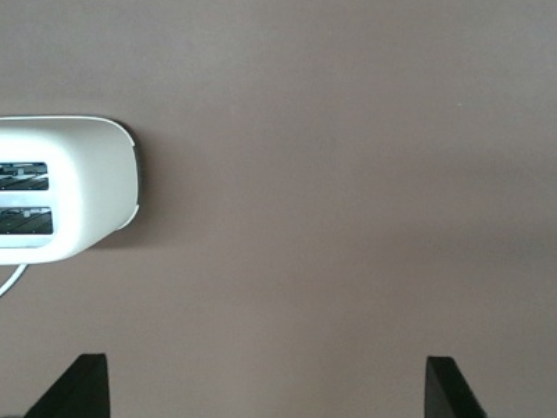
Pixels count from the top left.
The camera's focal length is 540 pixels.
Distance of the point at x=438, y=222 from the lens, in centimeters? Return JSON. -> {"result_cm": 63.4}
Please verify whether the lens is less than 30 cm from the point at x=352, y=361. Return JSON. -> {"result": false}
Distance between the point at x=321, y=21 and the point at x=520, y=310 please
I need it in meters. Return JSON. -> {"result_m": 0.419}
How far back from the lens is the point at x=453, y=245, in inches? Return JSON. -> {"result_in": 25.1}
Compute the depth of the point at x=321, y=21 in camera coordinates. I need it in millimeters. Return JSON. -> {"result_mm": 595}
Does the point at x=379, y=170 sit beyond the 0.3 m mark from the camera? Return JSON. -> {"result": true}
